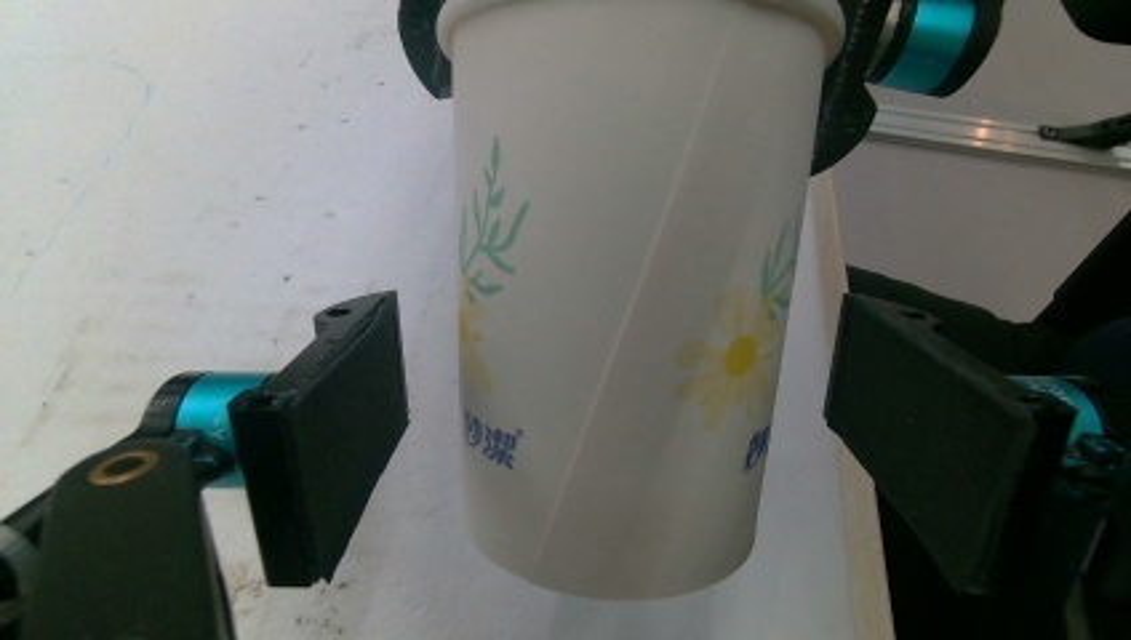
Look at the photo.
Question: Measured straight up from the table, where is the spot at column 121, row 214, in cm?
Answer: 0.0 centimeters

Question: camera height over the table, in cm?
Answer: 17.8 centimeters

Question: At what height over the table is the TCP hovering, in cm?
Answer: 7.7 centimeters

